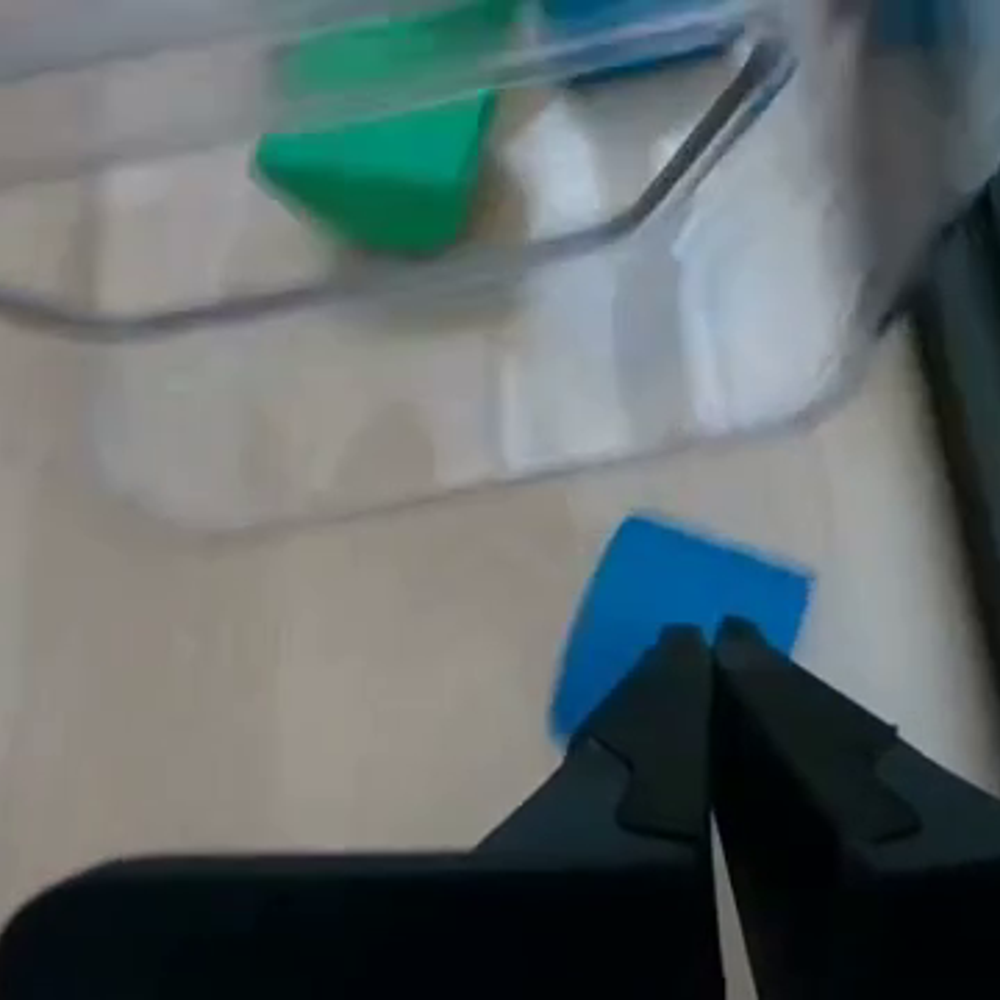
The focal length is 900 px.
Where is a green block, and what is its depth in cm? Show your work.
Position in the image: (379, 176)
Edge pixels: (373, 120), (400, 253)
Size in the image = √((400 - 373)² + (253 - 120)²) = 136 px
Real size ≈ 2.3 cm
Distance from the camera = focal length × real size / size in the image = 900 × 2.3 / 136 = 15.2 cm
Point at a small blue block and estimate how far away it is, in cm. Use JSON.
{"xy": [681, 579], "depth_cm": 12.1}
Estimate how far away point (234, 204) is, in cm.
17.2
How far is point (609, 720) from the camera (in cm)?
7.8
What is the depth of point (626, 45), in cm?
17.5
